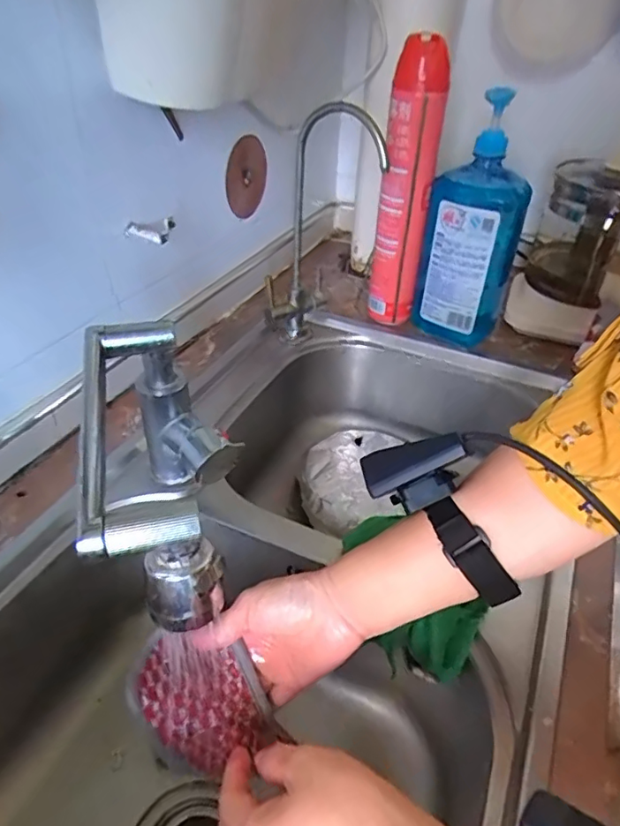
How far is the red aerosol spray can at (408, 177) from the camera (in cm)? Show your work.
Endpoints: (429, 33), (381, 322)
Actual span ≈ 36.7 cm
Span in the image = √((429 − 381)² + (322 − 33)²) = 293 px
Focal length ≈ 550 px
Depth = focal length × actual span ÷ span in the image = 550 × 36.7 ÷ 293 = 68.9 cm
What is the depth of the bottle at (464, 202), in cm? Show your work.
Endpoints: (512, 88), (443, 340)
Actual span ≈ 32.2 cm
Span in the image = √((512 − 443)² + (340 − 88)²) = 261 px
Depth = focal length × actual span ÷ span in the image = 550 × 32.2 ÷ 261 = 67.9 cm
